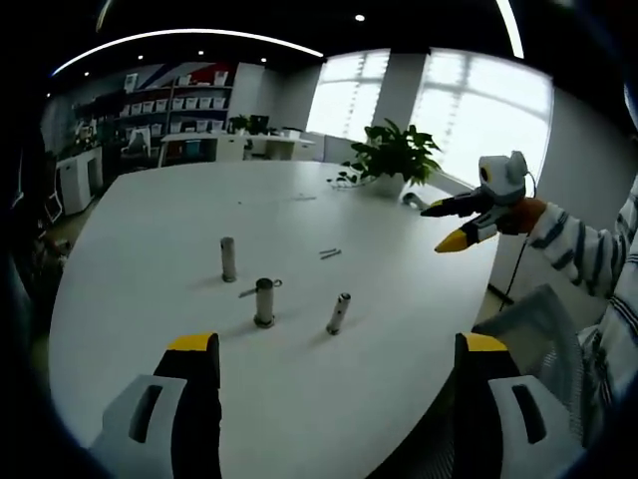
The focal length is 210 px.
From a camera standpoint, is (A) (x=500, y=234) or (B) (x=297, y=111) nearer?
(A) (x=500, y=234)

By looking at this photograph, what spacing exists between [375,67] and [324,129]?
1.602 meters

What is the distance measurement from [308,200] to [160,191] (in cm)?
50.2

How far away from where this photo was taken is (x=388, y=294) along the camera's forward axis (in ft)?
1.133

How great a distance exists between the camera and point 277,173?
2.882 feet

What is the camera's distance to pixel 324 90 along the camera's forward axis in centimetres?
350.0

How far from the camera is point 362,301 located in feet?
1.040

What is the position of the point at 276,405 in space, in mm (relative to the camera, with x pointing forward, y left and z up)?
(156, 55, -158)

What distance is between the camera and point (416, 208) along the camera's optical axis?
913 mm

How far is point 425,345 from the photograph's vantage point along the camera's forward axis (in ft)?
0.848

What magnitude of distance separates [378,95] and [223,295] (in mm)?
3378

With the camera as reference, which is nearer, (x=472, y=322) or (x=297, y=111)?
(x=472, y=322)

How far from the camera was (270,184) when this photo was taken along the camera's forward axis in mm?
723

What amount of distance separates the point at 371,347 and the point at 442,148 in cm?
262.8

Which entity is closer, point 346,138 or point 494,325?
point 494,325

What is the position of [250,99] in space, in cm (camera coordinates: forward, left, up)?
(419.0, 210.7, 371.7)

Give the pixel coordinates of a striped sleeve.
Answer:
[588,250]

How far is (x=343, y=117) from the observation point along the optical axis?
3.284m
